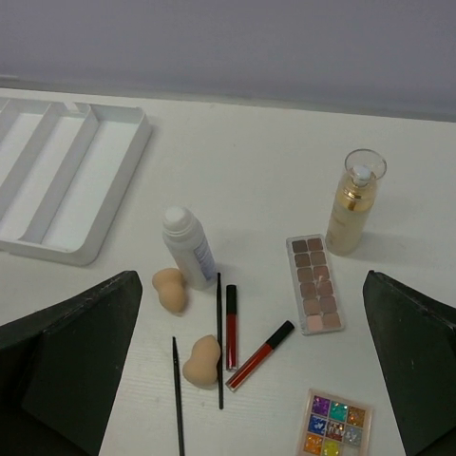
**Is the sponge to the right of the long nude palette located at (316,283) or to the left of it, in the image?**
Left.

**With the sponge as the goal, is the required motion of the multicoloured palette located at (333,422) to the left or to the right in the image?**
Left.

**Is the sponge narrow enough for the jaws at an opening of 2 centimetres? Write 1 for yes and 0 for no.**
0

**On screen, must the sponge move down or up to reach the multicoloured palette located at (333,422)?**
Down.

**Take the long nude palette located at (316,283) as the reference point: in the frame, is the multicoloured palette located at (333,422) up or down from it?**
Down.

